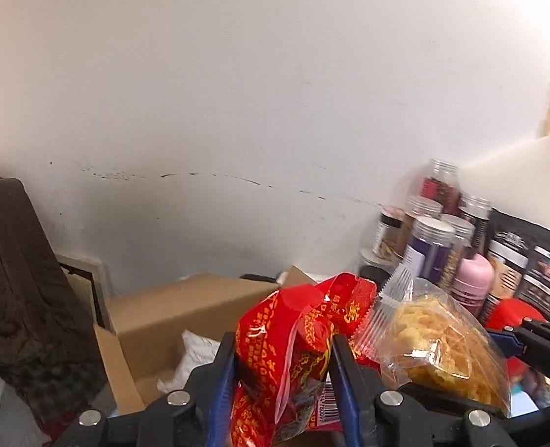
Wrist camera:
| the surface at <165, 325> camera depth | 0.320 m. |
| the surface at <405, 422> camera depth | 0.058 m. |
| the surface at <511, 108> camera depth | 0.435 m. |
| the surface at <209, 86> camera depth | 0.562 m. |
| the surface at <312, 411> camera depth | 0.106 m. |
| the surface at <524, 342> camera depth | 0.131 m. |
